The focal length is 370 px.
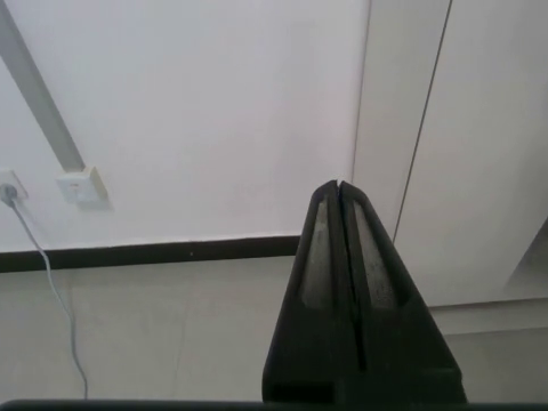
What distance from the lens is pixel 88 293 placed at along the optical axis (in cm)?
83.5

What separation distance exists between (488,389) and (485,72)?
2.045 feet

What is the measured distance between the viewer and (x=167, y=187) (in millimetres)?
752

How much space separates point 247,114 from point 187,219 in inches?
10.82

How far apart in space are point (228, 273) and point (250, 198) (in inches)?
7.64

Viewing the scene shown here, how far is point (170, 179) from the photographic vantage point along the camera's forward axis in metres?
0.74

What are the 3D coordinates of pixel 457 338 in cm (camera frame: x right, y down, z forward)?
(38.6, 28.1, 74.6)

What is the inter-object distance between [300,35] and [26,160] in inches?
20.93

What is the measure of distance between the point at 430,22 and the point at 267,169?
1.443 ft

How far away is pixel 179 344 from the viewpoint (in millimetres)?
759

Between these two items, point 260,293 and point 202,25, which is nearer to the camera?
point 202,25

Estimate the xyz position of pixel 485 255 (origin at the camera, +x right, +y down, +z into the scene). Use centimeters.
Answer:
(33.7, 7.9, 56.1)

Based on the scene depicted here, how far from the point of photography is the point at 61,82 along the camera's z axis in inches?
24.37

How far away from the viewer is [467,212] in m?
0.49

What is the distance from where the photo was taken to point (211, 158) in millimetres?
712

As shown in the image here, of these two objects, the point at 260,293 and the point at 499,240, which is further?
the point at 260,293

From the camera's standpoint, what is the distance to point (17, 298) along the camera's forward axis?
0.84 meters

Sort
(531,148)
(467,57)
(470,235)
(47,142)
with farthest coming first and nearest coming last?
(47,142)
(470,235)
(531,148)
(467,57)

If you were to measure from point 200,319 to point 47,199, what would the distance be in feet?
1.25

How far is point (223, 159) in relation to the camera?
0.71 metres

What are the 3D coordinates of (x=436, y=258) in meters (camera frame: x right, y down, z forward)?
(0.252, 0.082, 0.554)

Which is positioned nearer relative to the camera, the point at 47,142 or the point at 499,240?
the point at 499,240

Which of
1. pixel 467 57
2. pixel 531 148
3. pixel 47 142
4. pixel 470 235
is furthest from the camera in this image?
pixel 47 142
